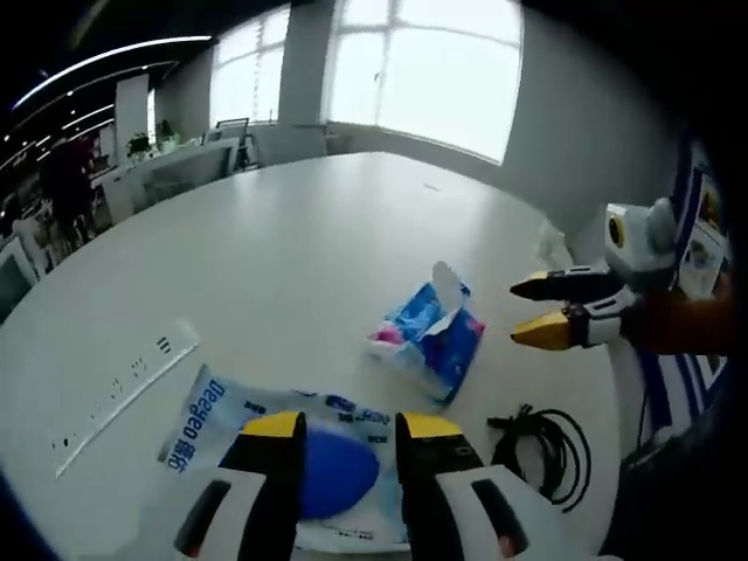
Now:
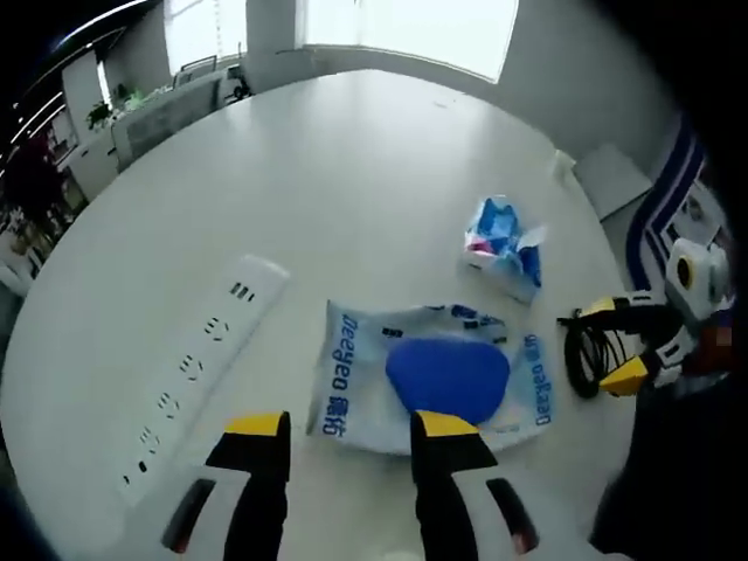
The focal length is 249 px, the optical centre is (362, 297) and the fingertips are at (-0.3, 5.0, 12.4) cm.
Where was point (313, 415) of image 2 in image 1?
[165, 449]
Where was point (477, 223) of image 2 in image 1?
[400, 310]
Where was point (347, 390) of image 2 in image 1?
[195, 440]
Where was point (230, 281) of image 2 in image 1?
[159, 335]
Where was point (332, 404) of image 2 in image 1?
[179, 445]
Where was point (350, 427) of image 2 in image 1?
[189, 469]
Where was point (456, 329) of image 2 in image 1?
[329, 418]
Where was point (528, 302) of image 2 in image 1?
[446, 401]
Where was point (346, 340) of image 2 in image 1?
[205, 400]
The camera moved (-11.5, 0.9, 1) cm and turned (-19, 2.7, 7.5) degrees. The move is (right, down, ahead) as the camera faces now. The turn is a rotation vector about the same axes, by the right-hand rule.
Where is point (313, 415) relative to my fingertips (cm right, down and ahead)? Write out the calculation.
In image 1: (165, 449)
Lens distortion: too large to triangulate
Depth ≈ 15.4 cm
Right of the camera ≈ -3.3 cm
Down from the camera ≈ 8.1 cm
From the fingertips = (right, down, depth) - fingertips = (-3.3, 8.1, 15.4) - (-0.3, 5.0, 12.4) = (-3.0, 3.1, 3.0) cm
Between the fingers? no
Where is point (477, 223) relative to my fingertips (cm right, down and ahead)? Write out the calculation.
In image 1: (400, 310)
Lens distortion: too large to triangulate
Depth ≈ 27.6 cm
Right of the camera ≈ 14.3 cm
Down from the camera ≈ -9.1 cm
From the fingertips = (right, down, depth) - fingertips = (14.3, -9.1, 27.6) - (-0.3, 5.0, 12.4) = (14.6, -14.1, 15.2) cm
Between the fingers? no
